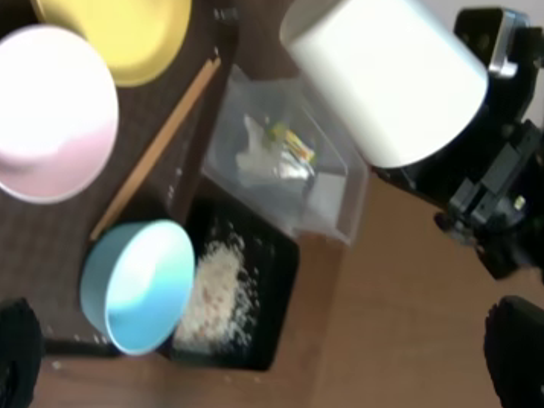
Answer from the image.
- If I'm the end effector, what's the offset to the cup from my fingertips (inches)? Count right and down and forward as positive.
= [+2.3, -0.5, +5.8]
